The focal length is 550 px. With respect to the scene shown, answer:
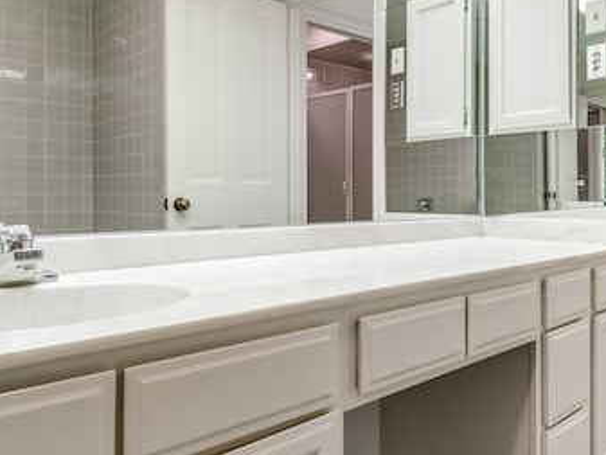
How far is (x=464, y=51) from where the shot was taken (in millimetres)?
2131

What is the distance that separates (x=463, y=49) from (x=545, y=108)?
0.41 metres

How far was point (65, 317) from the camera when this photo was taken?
106 centimetres

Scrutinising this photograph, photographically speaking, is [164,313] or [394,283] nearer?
[164,313]

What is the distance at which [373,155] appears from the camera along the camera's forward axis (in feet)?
6.13

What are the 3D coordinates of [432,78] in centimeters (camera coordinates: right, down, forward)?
(51, -59, 210)

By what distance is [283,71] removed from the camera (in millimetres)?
1581

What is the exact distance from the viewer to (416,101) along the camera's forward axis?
80.9 inches

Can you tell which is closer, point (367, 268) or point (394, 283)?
point (394, 283)

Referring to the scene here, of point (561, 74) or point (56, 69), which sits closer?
point (56, 69)

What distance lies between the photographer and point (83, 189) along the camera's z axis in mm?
1242

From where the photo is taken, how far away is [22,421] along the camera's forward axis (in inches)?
24.9

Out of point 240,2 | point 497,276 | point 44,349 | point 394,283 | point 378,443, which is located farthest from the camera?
point 378,443

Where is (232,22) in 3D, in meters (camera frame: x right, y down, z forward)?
(-0.19, -0.56, 1.49)

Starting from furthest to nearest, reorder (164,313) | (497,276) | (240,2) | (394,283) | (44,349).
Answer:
(240,2), (497,276), (394,283), (164,313), (44,349)

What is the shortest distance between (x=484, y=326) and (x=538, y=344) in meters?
0.27

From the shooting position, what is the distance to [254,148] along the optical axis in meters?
1.54

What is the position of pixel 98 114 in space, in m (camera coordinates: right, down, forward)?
(-0.45, -0.25, 1.25)

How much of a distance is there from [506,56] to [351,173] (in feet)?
2.77

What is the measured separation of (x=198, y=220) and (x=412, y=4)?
1.20 m

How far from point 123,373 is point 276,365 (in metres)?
0.23

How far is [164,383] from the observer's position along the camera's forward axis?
733 mm

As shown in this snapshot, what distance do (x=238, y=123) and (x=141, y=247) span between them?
434mm
